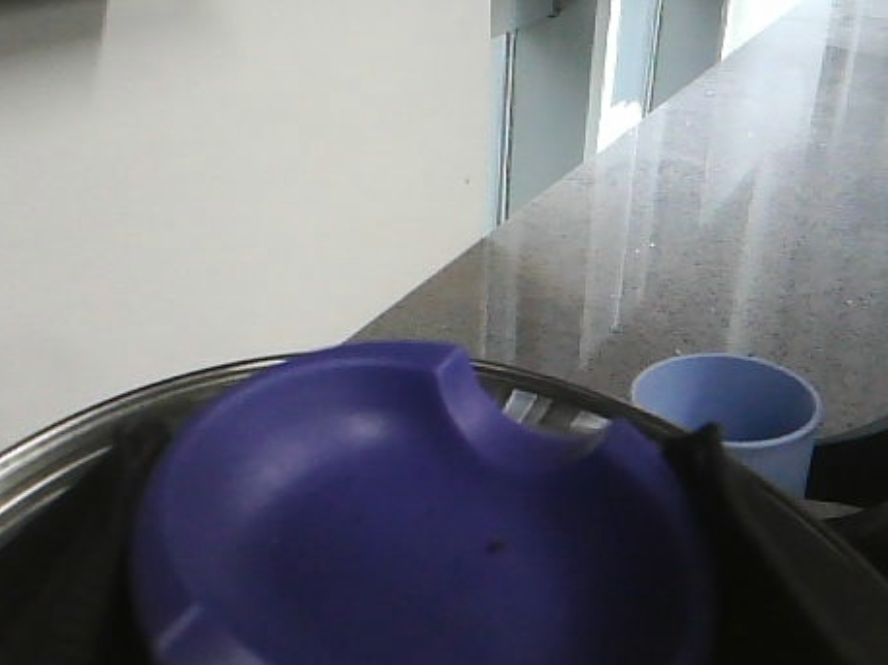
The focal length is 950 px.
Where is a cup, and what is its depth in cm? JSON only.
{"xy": [724, 410], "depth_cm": 49.0}
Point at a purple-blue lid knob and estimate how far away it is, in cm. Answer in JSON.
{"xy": [406, 534], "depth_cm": 9.5}
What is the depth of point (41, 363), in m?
0.440
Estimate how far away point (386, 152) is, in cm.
68.8
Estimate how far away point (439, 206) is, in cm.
77.6
